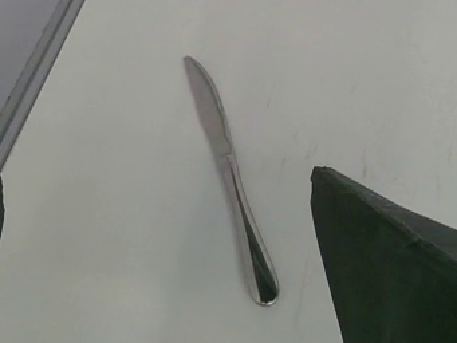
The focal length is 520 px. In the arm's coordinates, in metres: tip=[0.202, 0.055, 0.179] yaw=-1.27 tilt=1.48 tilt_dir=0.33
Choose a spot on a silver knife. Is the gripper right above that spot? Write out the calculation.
Silver knife: at (262, 282)
Spot straight below the gripper: (238, 321)
Offset right in the picture ≈ 0.015 m
Offset up in the picture ≈ 0.021 m
Picture right, in the arm's axes = (cos(yaw), sin(yaw)) = (cos(-1.27), sin(-1.27)) = (0.296, -0.955)
Picture up, in the arm's axes = (-sin(yaw), cos(yaw)) = (0.955, 0.296)
Move = offset right · picture right + offset up · picture up = 0.015 · (0.296, -0.955) + 0.021 · (0.955, 0.296) = (0.024, -0.008) m
Goal = tip + move = (0.202, 0.055) + (0.024, -0.008) = (0.226, 0.047) m
Length of the move = √(0.024² + (-0.008)²) = 0.025 m
Lined up (within 0.02 m)? 0.025 ≥ 0.02, so no
